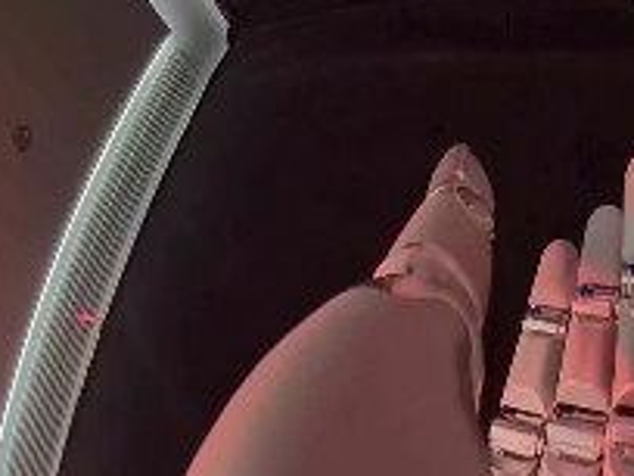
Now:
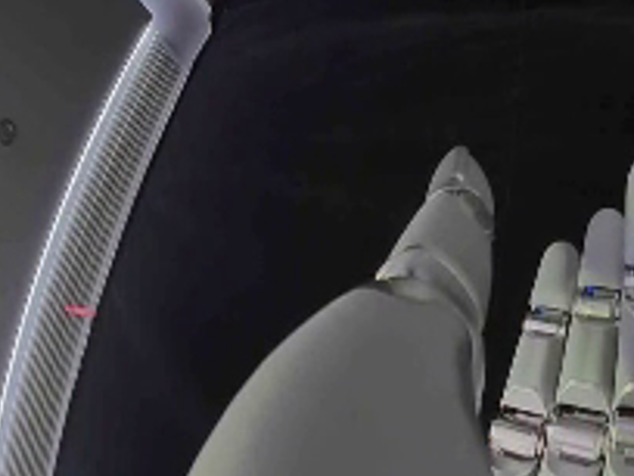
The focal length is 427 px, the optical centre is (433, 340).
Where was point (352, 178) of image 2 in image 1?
[362, 210]
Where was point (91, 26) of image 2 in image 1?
[109, 38]
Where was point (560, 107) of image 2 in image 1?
[568, 152]
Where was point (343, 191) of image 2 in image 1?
[353, 222]
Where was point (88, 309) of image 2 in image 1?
[97, 317]
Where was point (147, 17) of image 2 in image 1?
[165, 31]
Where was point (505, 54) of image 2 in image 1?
[515, 95]
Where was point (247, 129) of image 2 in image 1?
[260, 151]
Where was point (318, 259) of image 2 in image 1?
[327, 289]
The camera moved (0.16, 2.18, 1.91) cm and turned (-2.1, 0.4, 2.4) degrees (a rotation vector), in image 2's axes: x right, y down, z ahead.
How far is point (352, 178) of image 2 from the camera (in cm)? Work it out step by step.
Match in image 1: (362, 210)
Lens distortion: too large to triangulate
Depth by eye ≈ 81.4 cm
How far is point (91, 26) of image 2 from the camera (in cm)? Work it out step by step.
Match in image 1: (109, 38)
Lens distortion: too large to triangulate
Depth by eye ≈ 97.9 cm
